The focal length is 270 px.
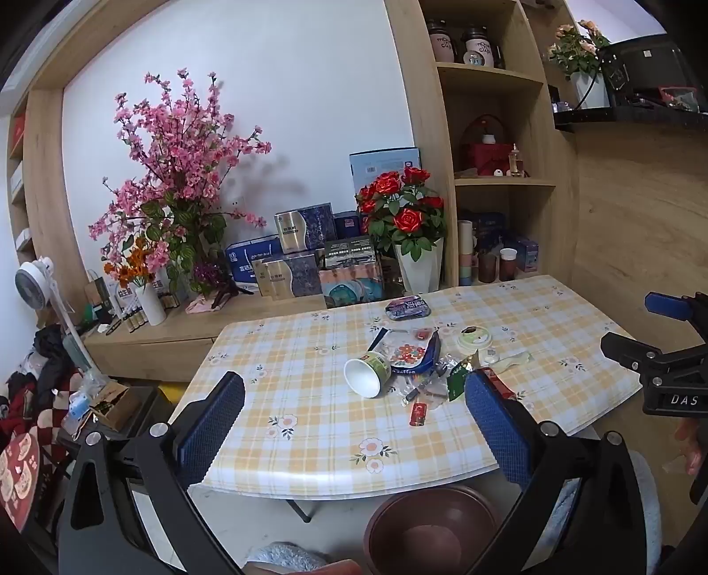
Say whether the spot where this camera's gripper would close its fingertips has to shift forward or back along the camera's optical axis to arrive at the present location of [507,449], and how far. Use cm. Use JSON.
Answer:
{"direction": "back", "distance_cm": 6.1}

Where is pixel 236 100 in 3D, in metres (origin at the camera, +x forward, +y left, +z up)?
(0.885, 0.506, 0.845)

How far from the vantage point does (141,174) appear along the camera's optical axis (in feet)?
3.123

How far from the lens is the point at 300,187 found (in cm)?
107.5

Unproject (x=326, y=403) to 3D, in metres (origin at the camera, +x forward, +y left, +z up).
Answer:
(0.512, 0.050, -0.217)

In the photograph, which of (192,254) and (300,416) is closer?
(300,416)

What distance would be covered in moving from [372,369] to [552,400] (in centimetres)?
36.4

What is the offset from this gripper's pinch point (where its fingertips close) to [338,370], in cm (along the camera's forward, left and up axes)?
(46.8, 3.1, -13.7)

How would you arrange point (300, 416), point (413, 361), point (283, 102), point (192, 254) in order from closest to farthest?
point (300, 416)
point (413, 361)
point (283, 102)
point (192, 254)

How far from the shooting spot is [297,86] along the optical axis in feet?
2.874

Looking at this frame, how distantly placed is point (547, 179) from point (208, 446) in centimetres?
105.7

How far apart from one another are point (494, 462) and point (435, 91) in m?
0.891

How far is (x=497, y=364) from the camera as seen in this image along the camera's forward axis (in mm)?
506

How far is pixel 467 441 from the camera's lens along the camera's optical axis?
1.227 ft

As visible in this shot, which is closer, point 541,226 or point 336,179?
point 541,226

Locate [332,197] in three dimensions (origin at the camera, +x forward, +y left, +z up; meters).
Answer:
(1.092, 0.080, 0.403)

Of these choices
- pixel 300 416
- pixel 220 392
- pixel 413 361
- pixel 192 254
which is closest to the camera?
pixel 220 392

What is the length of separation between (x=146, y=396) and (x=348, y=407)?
949mm

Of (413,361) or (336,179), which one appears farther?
(336,179)

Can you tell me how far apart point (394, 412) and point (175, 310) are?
1.185 metres

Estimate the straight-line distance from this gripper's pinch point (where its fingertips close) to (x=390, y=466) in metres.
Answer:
0.337

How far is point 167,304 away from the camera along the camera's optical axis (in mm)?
1176

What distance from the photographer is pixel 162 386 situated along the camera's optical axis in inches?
42.00

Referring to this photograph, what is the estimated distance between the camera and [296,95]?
2.936 feet

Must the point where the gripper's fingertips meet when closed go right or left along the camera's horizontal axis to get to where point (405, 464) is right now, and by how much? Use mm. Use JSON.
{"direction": "right", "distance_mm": 84}

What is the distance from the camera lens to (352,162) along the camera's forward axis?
95.3cm

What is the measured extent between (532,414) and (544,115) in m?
0.931
